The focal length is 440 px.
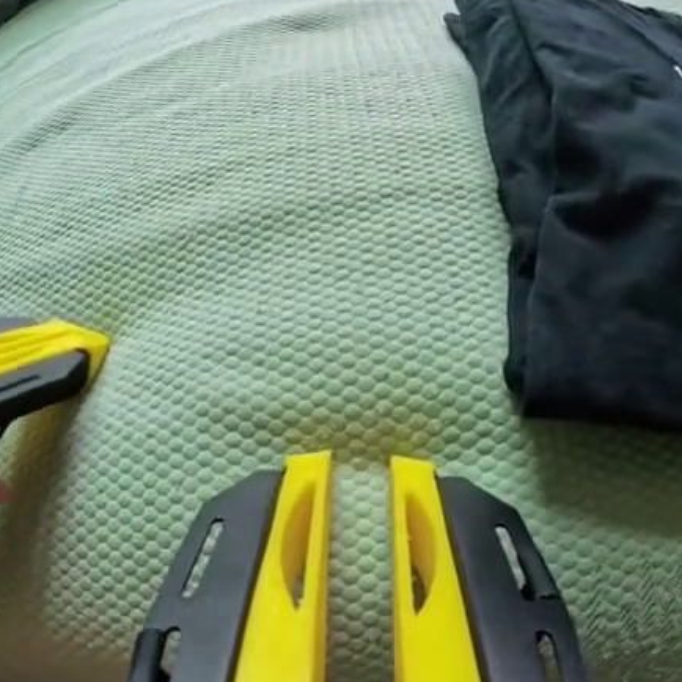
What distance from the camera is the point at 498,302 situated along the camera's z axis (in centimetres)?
20.1

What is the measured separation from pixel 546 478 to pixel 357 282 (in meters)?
0.124

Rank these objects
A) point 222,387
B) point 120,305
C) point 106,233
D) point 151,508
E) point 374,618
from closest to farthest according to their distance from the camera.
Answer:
point 374,618
point 151,508
point 222,387
point 120,305
point 106,233

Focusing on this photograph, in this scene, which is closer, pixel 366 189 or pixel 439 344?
pixel 439 344

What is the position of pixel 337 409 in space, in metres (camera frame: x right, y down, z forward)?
(-0.002, 0.028, 0.182)

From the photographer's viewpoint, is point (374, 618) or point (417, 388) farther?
point (417, 388)

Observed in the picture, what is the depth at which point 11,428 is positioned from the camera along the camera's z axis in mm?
202

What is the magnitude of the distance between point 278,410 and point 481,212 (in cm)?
15.0

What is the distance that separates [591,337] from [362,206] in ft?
0.469

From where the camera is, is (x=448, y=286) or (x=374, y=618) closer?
(x=374, y=618)

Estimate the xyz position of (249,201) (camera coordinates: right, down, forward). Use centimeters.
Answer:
(-5.3, -8.3, 25.9)

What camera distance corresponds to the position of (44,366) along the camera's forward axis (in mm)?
185

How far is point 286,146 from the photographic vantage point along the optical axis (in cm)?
28.4

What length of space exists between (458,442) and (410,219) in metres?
0.125

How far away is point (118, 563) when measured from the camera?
6.33 inches

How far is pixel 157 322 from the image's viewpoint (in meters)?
0.221

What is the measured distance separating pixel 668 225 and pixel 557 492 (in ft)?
0.386

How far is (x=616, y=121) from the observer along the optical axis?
7.18 inches

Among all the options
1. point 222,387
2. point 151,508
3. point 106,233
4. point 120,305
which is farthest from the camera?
point 106,233

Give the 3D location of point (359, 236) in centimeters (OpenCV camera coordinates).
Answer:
(0.9, -5.5, 23.3)

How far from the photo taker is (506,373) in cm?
17.6

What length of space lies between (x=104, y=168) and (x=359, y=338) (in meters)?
0.252

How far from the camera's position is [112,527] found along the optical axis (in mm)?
168
